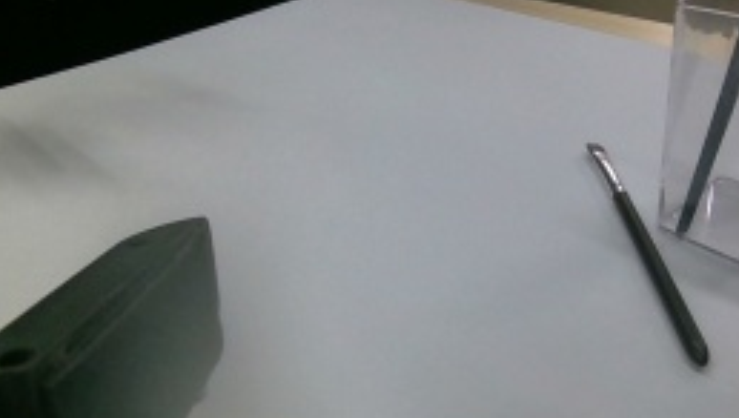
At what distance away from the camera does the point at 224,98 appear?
461 mm

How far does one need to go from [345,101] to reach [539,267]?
0.216 metres

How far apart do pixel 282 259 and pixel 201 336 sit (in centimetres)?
21.1

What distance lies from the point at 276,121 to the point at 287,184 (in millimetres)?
84

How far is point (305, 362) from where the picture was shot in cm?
23.4

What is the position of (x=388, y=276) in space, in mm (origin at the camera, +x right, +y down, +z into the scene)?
(9, 28, 265)

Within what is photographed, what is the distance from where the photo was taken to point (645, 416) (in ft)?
0.609

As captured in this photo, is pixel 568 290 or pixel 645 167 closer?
pixel 568 290

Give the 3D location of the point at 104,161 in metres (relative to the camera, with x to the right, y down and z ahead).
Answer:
(-0.159, -0.029, 0.402)

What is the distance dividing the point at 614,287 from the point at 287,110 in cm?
26.1

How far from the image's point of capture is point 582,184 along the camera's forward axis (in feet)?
0.979

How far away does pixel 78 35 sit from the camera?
2.791 feet

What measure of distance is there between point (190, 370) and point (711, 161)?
0.215m

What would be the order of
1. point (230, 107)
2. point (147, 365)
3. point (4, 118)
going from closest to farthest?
point (147, 365), point (230, 107), point (4, 118)

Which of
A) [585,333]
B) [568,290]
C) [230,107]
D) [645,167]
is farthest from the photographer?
[230,107]

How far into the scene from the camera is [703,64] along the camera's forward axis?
20.9cm

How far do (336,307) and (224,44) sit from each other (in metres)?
0.382

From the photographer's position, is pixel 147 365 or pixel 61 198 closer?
pixel 147 365

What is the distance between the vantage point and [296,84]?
463 mm

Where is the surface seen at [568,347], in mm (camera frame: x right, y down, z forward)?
(71, 49, 215)

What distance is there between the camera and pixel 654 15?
153.2cm

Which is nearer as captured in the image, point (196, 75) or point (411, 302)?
point (411, 302)

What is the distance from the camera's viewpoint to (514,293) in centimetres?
24.3
